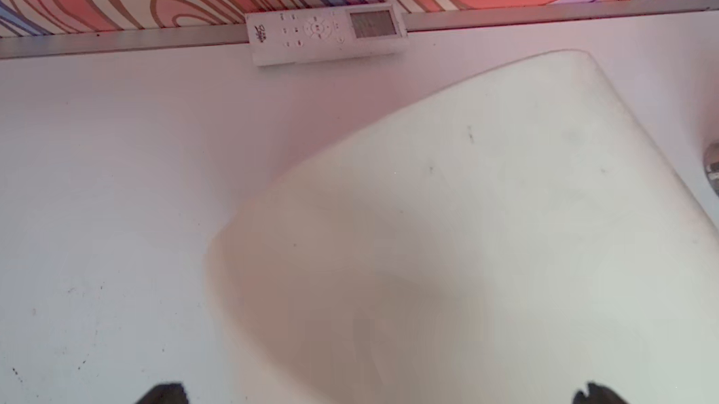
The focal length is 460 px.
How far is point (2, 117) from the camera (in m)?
0.365
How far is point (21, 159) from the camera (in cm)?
35.6
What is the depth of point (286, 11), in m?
0.439
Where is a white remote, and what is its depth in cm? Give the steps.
Pixel: (326, 32)
Endpoints: (248, 41), (406, 27)
Size in pixels = sqrt((406 - 248)^2 + (41 - 27)^2) = 159 px
Actual size ≈ 15.4 cm
Distance from the camera = focal length * actual size / size in pixels = 460 * 15.4 / 159 = 44.6 cm
